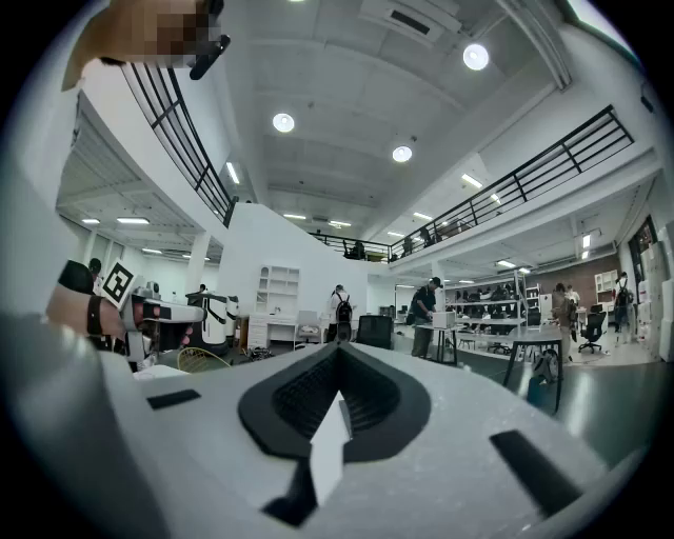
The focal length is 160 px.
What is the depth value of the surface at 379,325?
About 216.6 cm
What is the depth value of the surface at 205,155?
About 232.1 cm
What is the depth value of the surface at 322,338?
About 343.9 cm
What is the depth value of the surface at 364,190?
About 660.9 cm
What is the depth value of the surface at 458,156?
About 328.4 cm
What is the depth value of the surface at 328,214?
About 869.7 cm
